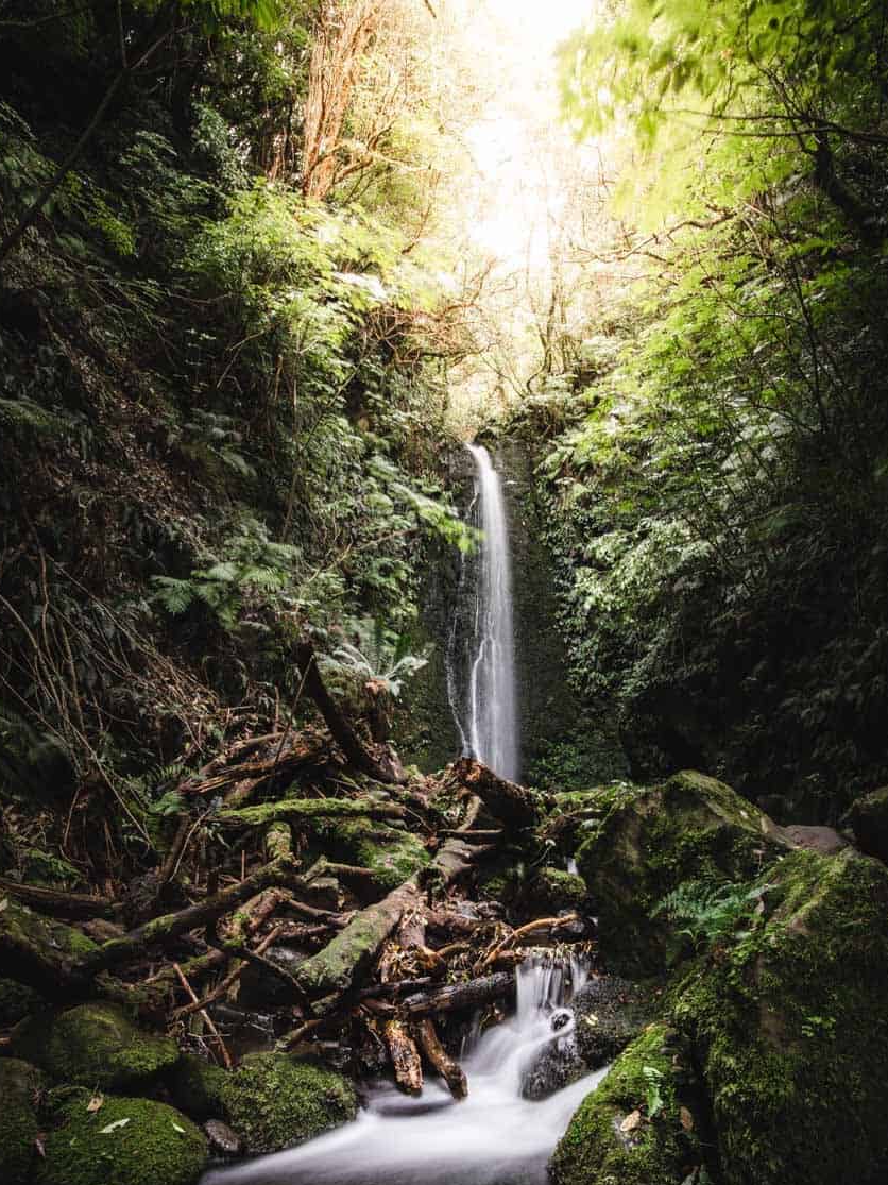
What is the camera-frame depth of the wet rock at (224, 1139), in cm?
315.4
